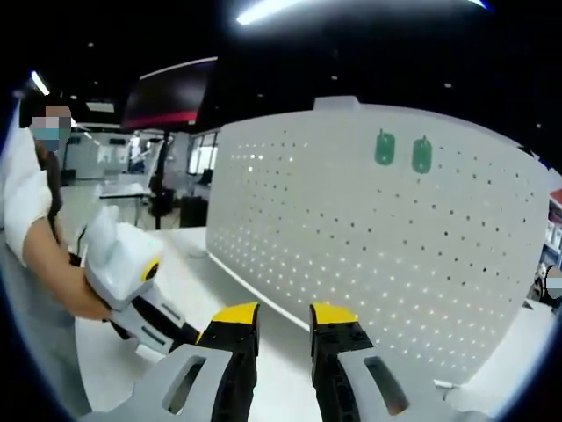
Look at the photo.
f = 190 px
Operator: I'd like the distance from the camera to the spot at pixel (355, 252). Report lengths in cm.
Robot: 24.0 centimeters
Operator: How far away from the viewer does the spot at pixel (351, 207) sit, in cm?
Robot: 24.2 centimeters
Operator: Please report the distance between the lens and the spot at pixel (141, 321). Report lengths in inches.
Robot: 4.6 inches
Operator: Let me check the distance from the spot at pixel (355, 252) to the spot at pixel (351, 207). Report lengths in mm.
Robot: 62 millimeters
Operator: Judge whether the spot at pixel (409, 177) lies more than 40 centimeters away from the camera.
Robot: No
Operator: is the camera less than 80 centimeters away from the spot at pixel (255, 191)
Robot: Yes
